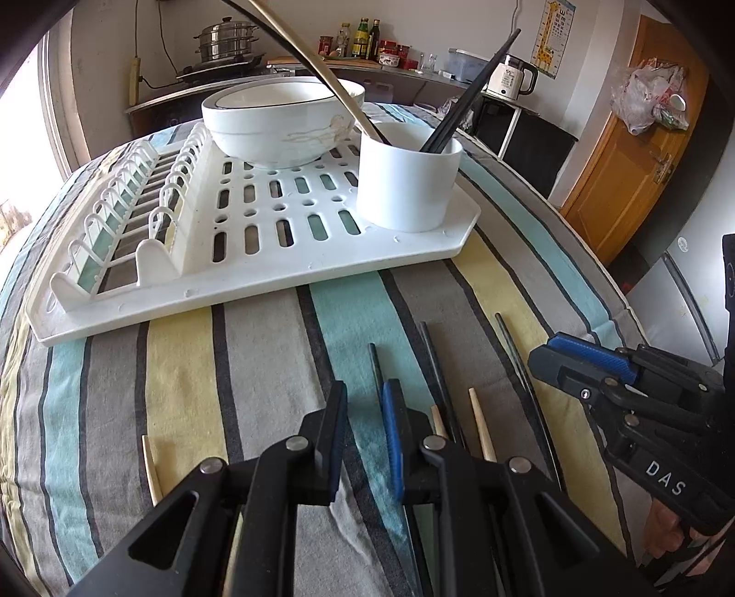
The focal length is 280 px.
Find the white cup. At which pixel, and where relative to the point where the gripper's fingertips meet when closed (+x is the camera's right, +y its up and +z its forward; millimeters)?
[407,183], offset (27, 114, 25)

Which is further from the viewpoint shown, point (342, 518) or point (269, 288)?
point (269, 288)

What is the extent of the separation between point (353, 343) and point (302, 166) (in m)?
0.189

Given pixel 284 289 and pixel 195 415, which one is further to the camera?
pixel 284 289

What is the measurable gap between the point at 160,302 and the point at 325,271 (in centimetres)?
9.9

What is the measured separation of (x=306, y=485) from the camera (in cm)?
6.7

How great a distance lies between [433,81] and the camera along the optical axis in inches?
32.30

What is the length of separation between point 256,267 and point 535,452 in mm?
192

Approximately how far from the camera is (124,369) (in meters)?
0.117

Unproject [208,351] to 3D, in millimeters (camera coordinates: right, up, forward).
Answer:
(-82, -19, 133)

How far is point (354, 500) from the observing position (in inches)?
4.07

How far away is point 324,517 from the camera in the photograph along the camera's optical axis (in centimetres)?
9.7

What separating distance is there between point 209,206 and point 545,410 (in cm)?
28.0

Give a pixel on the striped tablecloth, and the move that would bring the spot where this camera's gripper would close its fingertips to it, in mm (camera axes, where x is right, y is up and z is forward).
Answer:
[257, 366], offset (-52, 9, 2)

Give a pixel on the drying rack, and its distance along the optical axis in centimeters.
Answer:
(276, 256), 16.3 centimeters

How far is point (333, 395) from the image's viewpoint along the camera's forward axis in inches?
4.31

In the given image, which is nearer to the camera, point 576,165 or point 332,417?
point 332,417

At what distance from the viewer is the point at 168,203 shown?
187mm

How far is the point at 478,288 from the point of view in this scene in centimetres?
18.2

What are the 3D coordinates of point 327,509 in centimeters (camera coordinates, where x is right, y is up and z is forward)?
(-1.5, -8.3, 9.9)
